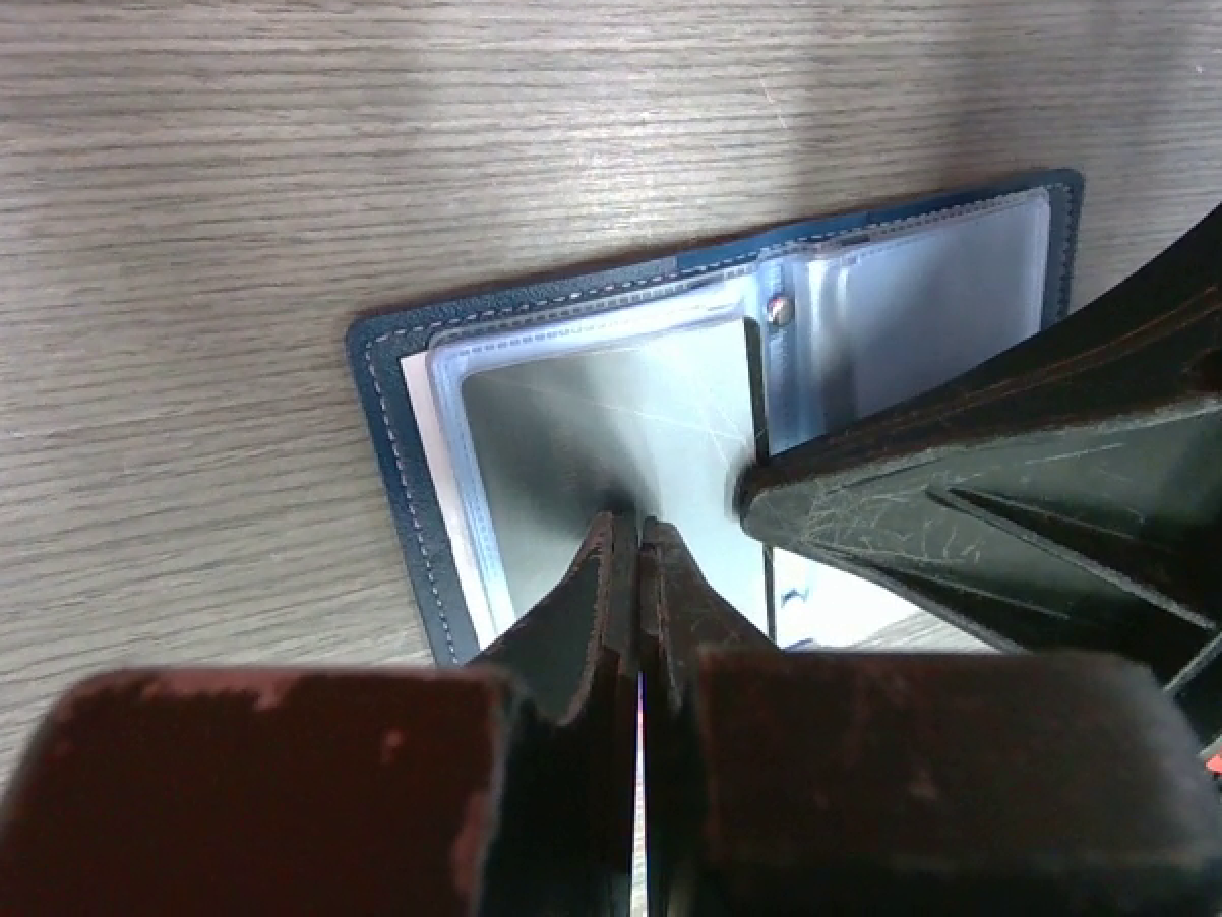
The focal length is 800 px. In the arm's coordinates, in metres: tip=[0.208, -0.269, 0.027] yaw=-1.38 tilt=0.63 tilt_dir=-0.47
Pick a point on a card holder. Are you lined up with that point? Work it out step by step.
Card holder: pixel (842, 316)
Going straight down, the gripper lands at: (613, 507)
Offset right in the picture ≈ 0.049 m
Offset up in the picture ≈ 0.033 m
Picture right, in the arm's axes = (cos(yaw), sin(yaw)) = (cos(-1.38), sin(-1.38)) = (0.190, -0.982)
Picture up, in the arm's axes = (-sin(yaw), cos(yaw)) = (0.982, 0.190)
Move = offset right · picture right + offset up · picture up = 0.049 · (0.190, -0.982) + 0.033 · (0.982, 0.190) = (0.042, -0.042) m
Target = tip + move = (0.208, -0.269) + (0.042, -0.042) = (0.250, -0.311) m
Length of the move = √(0.042² + (-0.042)²) = 0.059 m
Lined up (within 0.02 m)? 0.059 ≥ 0.02, so no
